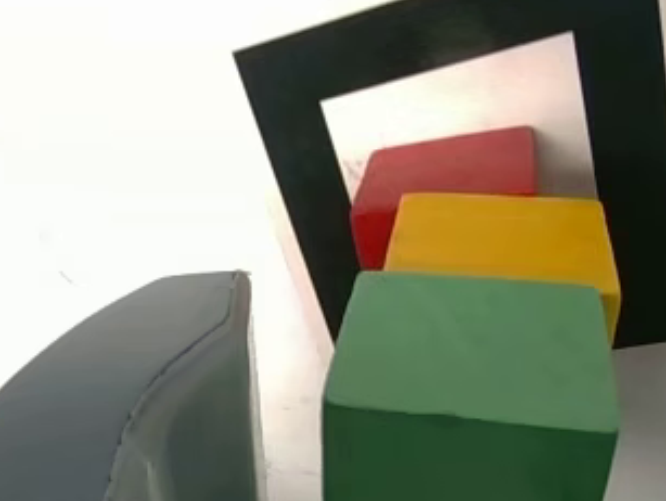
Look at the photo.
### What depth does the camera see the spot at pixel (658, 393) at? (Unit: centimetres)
Approximately 24.7 centimetres

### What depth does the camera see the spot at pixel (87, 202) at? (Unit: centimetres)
Approximately 24.9 centimetres

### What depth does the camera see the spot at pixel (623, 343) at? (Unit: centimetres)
Approximately 24.2 centimetres

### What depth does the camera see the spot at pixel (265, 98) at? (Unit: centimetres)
Approximately 22.6 centimetres

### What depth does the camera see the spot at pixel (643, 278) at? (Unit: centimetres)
Approximately 23.2 centimetres

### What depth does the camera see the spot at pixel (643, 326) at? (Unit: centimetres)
Approximately 23.8 centimetres

